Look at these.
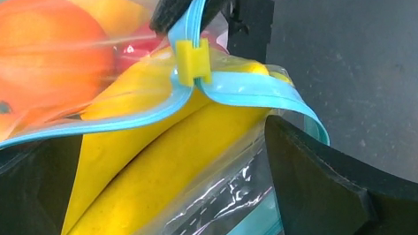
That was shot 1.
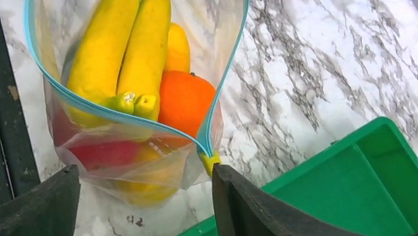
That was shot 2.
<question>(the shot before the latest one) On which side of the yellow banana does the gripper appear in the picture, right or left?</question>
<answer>right</answer>
